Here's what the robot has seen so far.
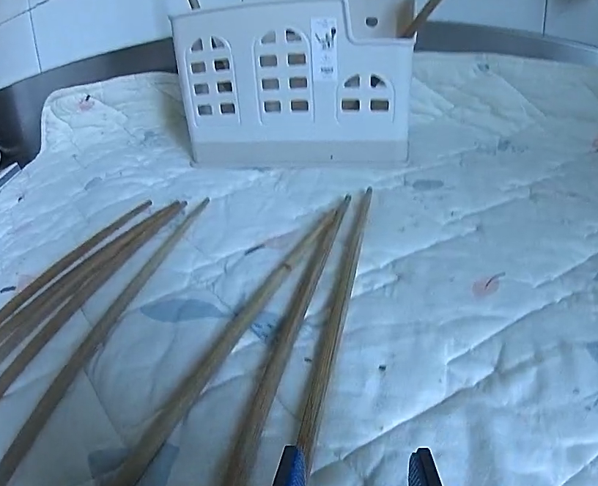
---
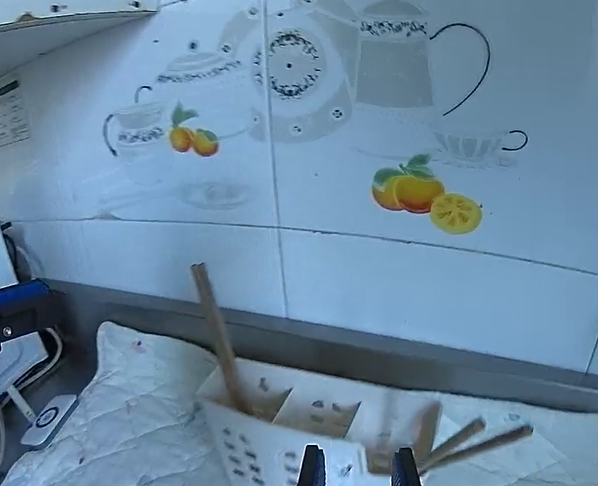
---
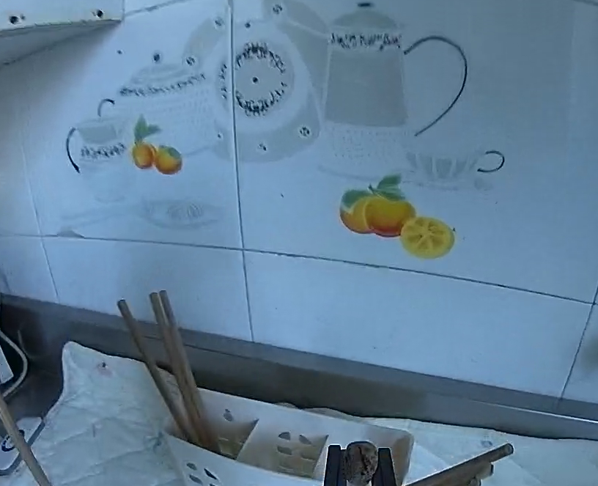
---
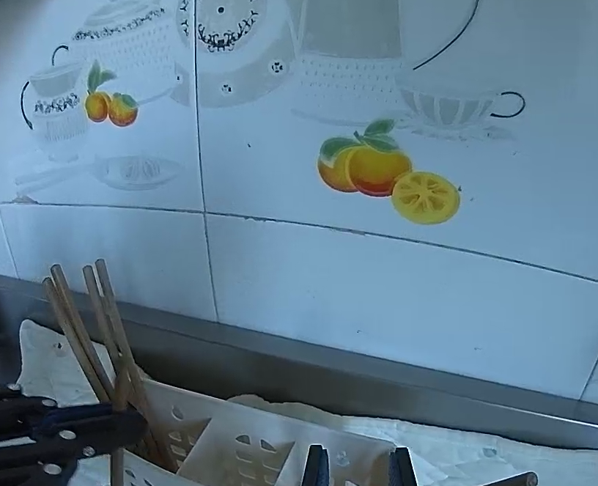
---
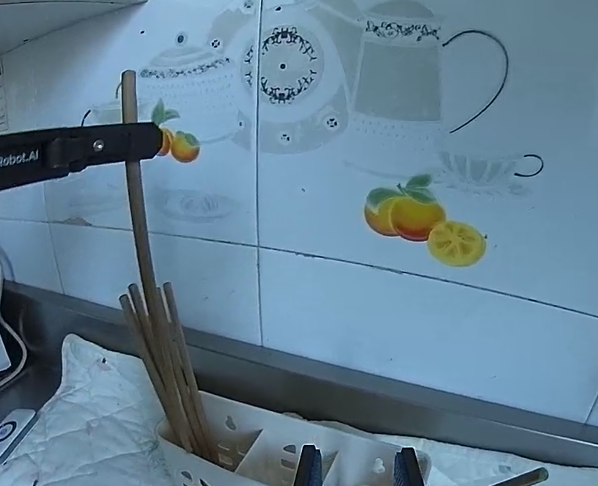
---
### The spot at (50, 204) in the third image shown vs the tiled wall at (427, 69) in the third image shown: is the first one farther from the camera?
yes

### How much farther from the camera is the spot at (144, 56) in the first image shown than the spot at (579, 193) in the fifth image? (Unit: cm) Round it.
23 cm

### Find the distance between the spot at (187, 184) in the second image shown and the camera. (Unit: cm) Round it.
49 cm

